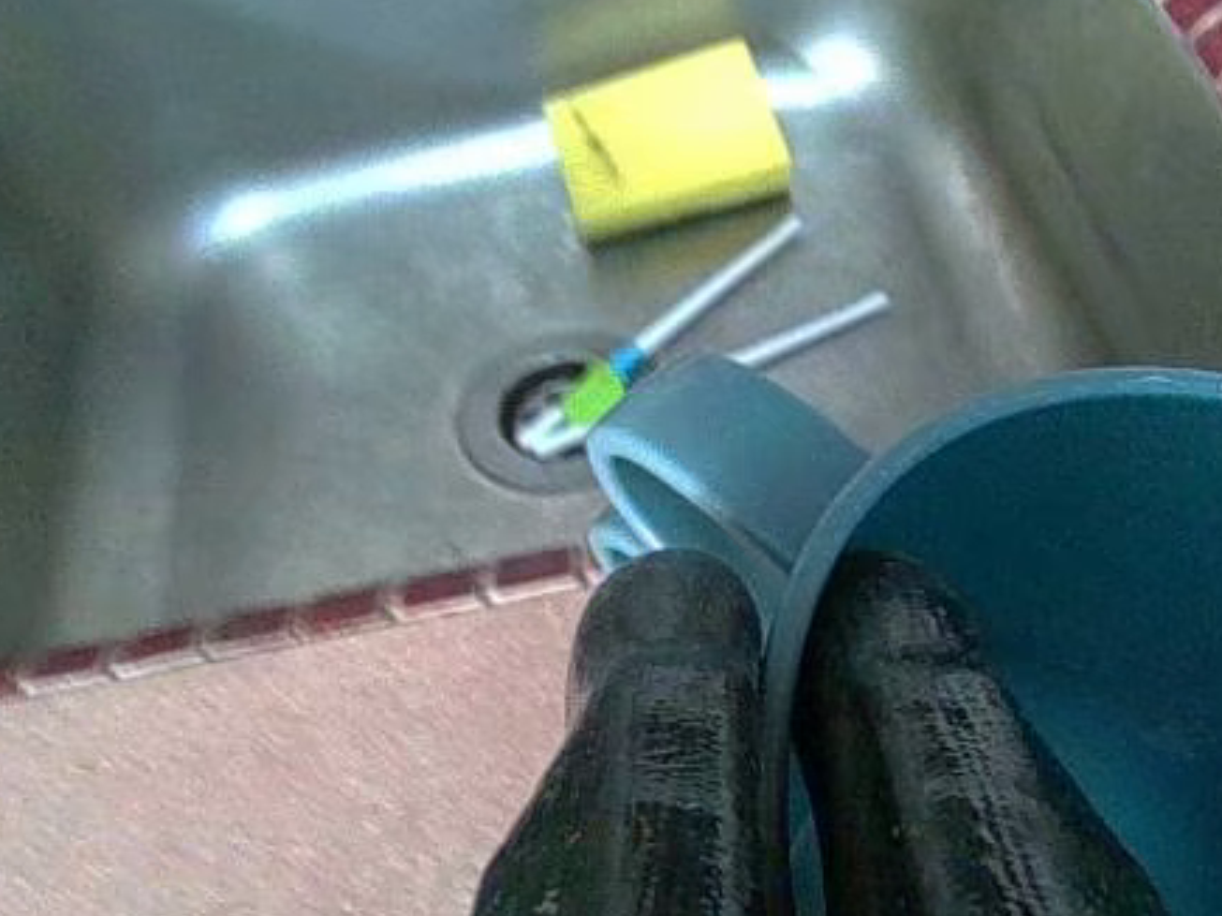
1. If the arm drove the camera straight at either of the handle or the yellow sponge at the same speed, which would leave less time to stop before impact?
the handle
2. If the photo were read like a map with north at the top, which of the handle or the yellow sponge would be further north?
the yellow sponge
